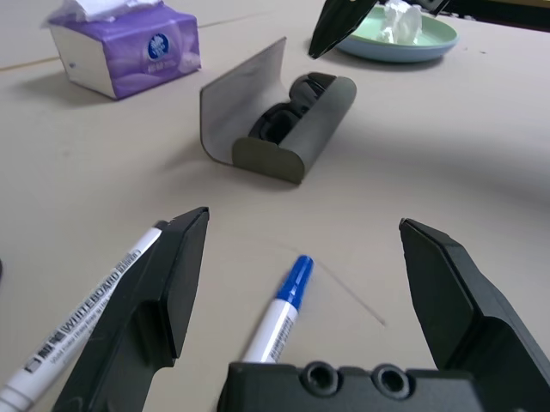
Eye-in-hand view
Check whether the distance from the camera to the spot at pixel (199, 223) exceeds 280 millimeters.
no
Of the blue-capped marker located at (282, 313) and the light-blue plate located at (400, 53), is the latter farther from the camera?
yes
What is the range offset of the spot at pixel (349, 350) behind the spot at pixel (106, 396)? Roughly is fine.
approx. 93 millimeters
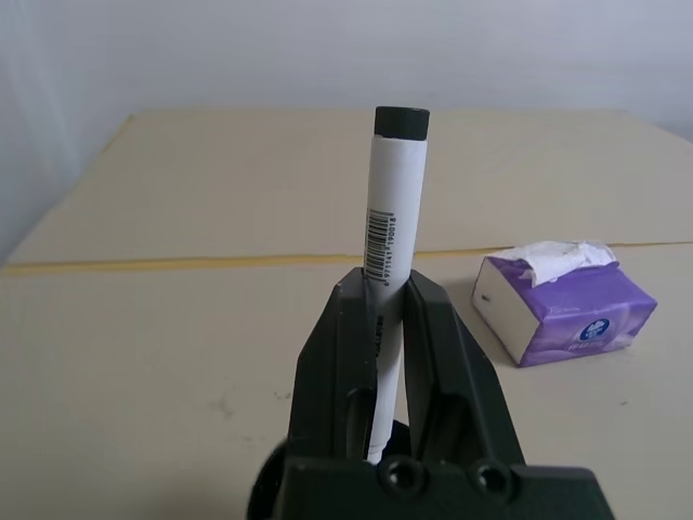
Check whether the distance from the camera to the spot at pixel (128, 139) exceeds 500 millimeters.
yes
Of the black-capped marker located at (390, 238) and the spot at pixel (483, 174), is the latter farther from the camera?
yes
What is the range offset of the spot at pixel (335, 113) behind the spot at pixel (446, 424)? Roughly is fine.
approx. 802 millimeters
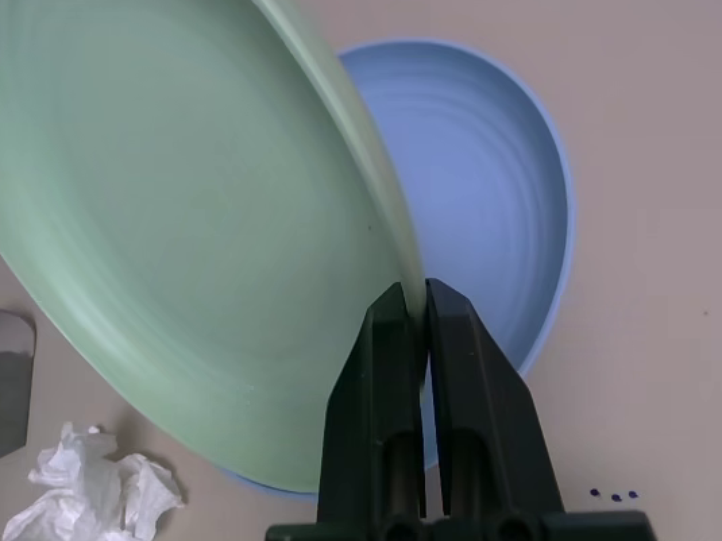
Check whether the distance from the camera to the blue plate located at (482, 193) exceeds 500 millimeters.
no
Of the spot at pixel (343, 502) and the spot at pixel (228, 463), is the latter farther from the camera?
yes
